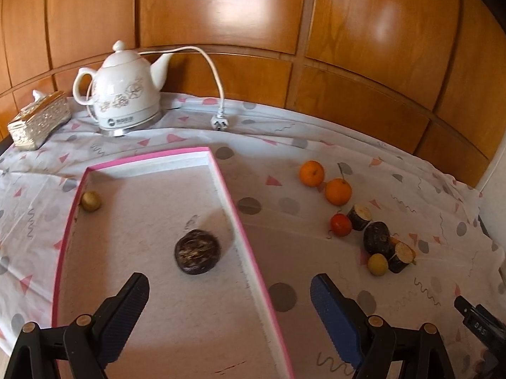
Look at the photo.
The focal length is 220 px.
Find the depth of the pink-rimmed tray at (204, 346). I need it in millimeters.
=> 154 millimeters.
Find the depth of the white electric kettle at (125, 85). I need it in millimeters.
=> 320 millimeters.
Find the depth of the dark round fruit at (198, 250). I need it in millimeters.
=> 190 millimeters.
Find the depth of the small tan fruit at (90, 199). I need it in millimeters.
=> 229 millimeters.
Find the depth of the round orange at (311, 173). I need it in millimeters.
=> 290 millimeters.
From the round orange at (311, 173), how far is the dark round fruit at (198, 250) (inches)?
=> 7.7 inches.
